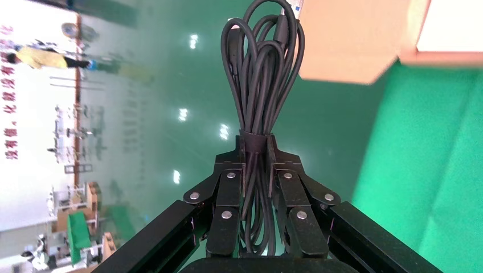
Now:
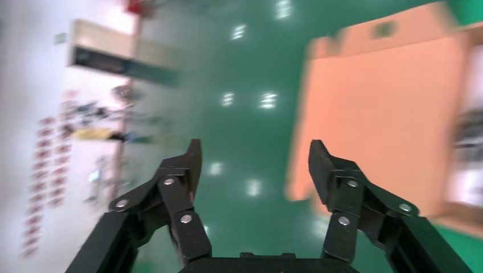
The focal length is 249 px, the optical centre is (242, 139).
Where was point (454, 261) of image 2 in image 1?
on the gripper
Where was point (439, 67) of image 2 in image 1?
out of view
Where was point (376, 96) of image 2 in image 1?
out of view
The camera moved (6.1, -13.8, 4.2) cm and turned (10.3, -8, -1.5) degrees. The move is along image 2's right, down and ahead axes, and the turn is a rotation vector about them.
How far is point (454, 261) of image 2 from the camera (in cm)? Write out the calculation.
In image 1: it moves with the camera, so can't triangulate
Depth by eye: about 7.7 cm
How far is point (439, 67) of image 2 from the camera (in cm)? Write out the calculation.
In image 1: out of view, so can't triangulate
Depth by eye: about 29.8 cm
